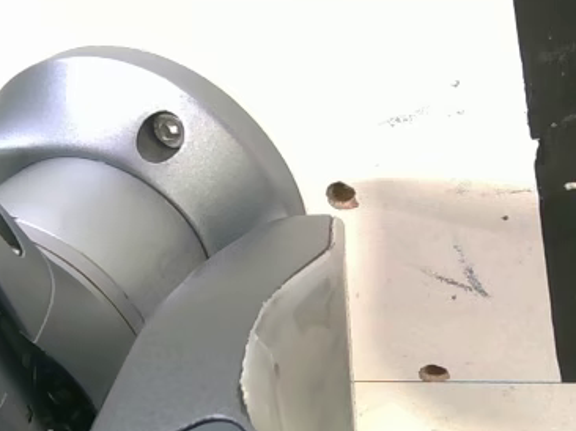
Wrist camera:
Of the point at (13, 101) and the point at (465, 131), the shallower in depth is the point at (465, 131).
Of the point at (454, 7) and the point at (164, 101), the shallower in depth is the point at (454, 7).
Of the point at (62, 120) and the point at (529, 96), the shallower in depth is the point at (529, 96).
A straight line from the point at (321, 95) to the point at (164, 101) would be 4.0 cm long.
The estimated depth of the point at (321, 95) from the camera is 16.0 cm.
